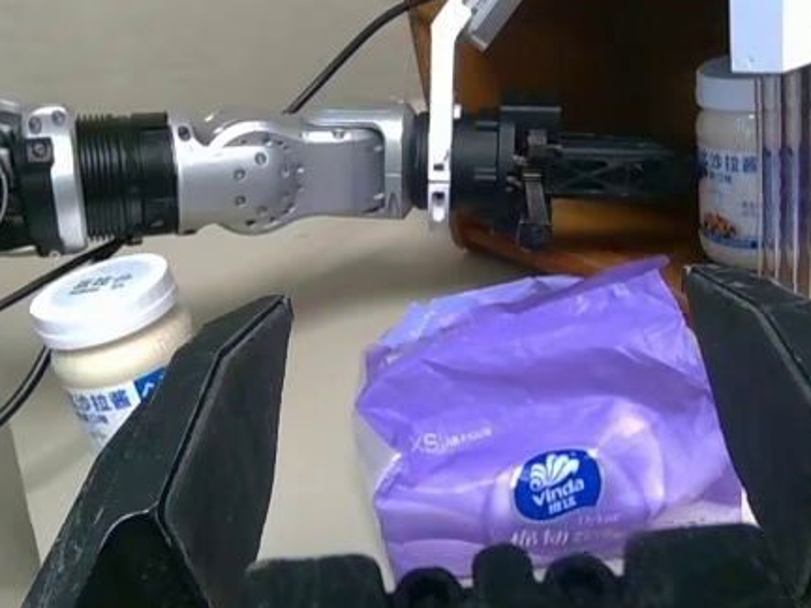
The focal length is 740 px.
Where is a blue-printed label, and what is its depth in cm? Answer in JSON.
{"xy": [560, 483], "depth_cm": 20.2}
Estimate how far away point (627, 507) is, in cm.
20.1
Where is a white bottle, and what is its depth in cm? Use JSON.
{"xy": [113, 323], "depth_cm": 27.1}
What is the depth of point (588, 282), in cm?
23.1
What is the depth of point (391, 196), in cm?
34.7
